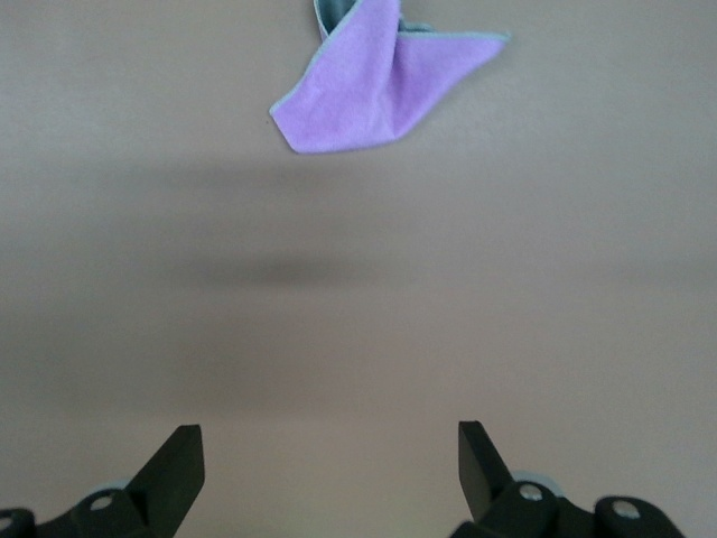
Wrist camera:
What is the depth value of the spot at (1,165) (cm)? It's roughly 46.9 cm from the lens.
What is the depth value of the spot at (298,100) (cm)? It's roughly 43.4 cm from the lens.
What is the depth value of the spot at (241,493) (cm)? It's roughly 58.6 cm from the lens.
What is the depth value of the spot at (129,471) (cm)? It's roughly 58.1 cm from the lens.
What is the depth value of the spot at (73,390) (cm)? It's roughly 54.8 cm from the lens.
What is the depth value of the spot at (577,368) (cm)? It's roughly 51.6 cm from the lens.
